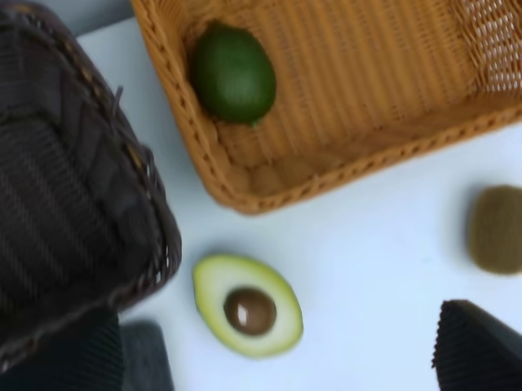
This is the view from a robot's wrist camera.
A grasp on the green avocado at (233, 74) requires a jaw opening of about 7 centimetres.
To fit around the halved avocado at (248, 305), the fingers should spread 7 centimetres.
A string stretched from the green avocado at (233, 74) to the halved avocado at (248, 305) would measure 16 centimetres.
